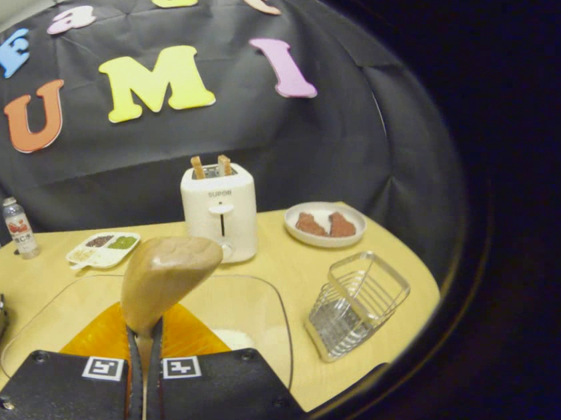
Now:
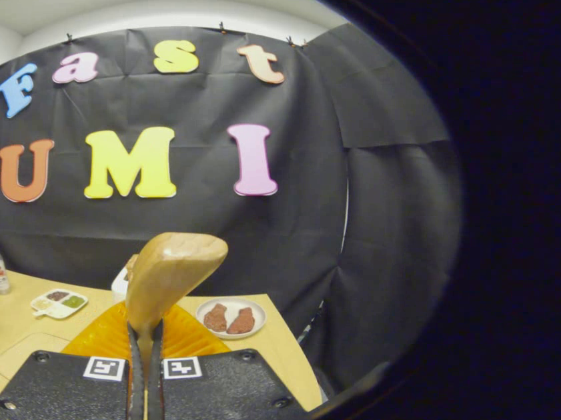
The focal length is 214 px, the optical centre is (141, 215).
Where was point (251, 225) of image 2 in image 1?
[304, 128]
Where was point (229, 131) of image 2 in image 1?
[252, 43]
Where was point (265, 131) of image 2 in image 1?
[285, 44]
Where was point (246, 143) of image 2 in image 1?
[272, 52]
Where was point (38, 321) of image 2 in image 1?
[78, 278]
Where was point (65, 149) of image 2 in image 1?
[77, 84]
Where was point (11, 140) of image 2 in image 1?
[14, 95]
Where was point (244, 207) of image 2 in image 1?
[290, 109]
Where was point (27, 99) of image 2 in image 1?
[23, 55]
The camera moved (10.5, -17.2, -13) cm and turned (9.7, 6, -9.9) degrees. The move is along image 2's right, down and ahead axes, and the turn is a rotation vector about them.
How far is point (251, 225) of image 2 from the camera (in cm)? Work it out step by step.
Same point in image 1: (304, 128)
Lens distortion: too large to triangulate
Depth by eye ≈ 72.5 cm
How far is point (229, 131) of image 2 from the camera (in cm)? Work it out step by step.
Same point in image 1: (252, 43)
Lens distortion: too large to triangulate
Depth by eye ≈ 71.5 cm
